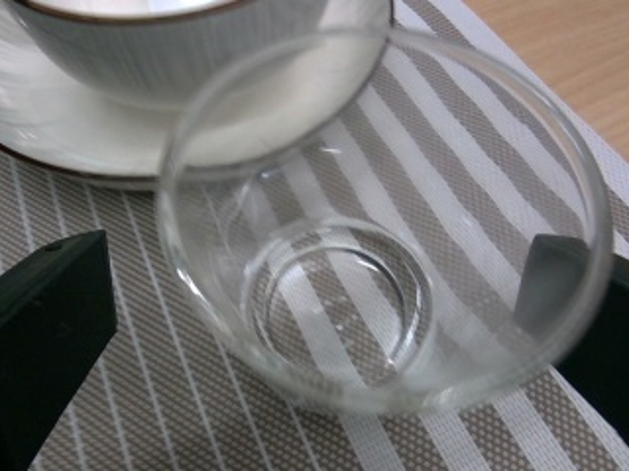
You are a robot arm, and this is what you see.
viewer distance to point <533, 30> ... 216 millimeters.
viewer distance to point <24, 38> ... 179 millimeters.
viewer distance to point <101, 383> ... 133 millimeters.
viewer distance to point <437, 307> ... 141 millimeters.
viewer distance to point <87, 112> ... 175 millimeters.
viewer distance to point <61, 130> ... 168 millimeters.
distance from point <101, 383> to point <282, 293> ... 66 millimeters.
